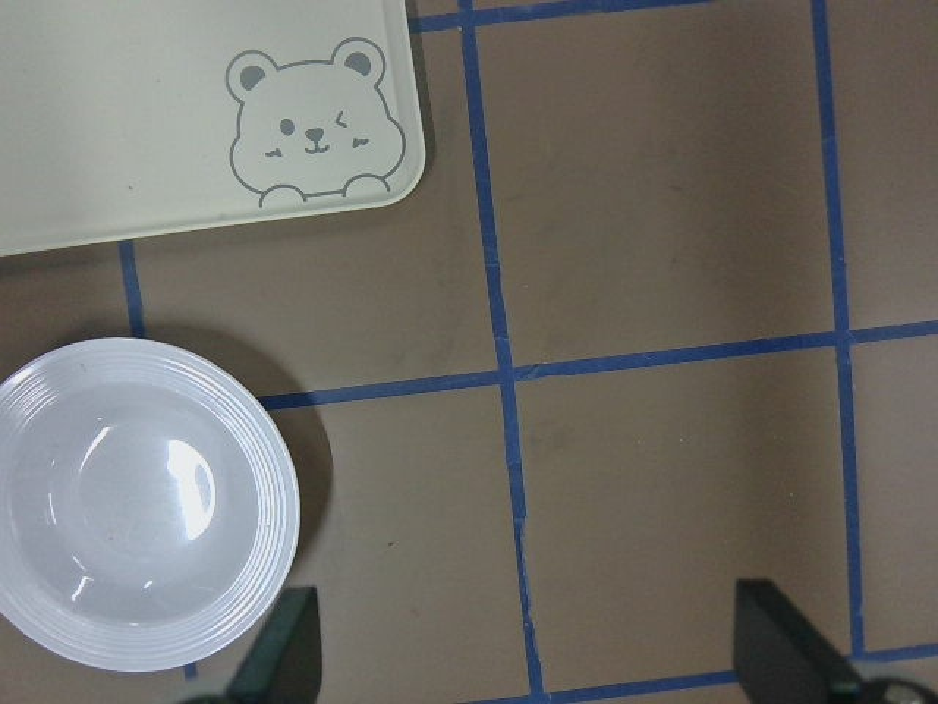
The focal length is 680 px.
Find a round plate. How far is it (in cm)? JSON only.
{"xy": [280, 515], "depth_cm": 45.0}
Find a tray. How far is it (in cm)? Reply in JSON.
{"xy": [147, 118], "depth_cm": 44.4}
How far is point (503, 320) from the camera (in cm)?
46.8
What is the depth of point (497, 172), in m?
0.46
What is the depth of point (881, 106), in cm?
45.9
